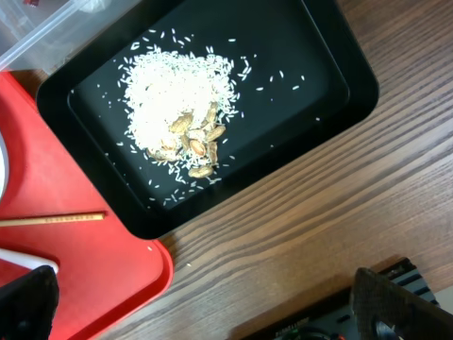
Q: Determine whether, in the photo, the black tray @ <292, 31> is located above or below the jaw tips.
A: above
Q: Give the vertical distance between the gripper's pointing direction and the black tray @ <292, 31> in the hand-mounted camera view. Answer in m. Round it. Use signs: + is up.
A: +0.07
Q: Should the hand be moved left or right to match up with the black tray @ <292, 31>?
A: right
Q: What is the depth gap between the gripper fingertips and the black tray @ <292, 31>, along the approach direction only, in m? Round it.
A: 0.24
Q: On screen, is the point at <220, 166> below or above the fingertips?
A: above
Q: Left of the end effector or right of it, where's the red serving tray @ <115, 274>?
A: left
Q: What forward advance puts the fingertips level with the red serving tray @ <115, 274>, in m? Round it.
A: 0.22
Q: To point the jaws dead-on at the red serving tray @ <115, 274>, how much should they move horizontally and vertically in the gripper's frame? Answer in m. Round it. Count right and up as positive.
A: -0.11, -0.20
